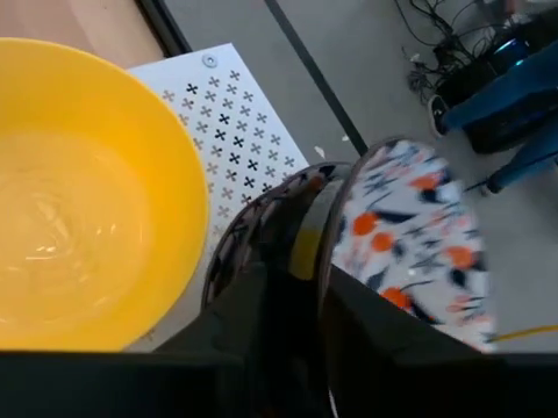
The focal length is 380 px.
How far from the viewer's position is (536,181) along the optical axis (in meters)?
2.347

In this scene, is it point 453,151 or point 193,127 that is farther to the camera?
point 453,151

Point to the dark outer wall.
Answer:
[255,243]

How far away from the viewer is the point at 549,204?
2321mm

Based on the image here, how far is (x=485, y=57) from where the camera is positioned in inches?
75.95

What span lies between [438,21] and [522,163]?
0.982 meters

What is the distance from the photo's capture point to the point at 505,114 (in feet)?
6.484

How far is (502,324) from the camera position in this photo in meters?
1.796

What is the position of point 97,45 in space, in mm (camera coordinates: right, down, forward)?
(-173, -155, 344)

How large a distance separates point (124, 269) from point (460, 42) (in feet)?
8.312

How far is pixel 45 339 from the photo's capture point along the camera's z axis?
0.131 meters

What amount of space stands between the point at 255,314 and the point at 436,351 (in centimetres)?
3.1

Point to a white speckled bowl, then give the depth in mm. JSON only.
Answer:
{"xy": [412, 232], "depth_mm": 169}

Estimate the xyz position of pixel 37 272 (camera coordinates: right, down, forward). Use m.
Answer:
(-0.098, 0.026, 0.145)

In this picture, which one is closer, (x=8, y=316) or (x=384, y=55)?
(x=8, y=316)

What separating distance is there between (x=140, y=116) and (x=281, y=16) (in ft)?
6.027

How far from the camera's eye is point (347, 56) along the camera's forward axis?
1.899 m

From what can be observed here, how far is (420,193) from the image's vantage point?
16.1cm
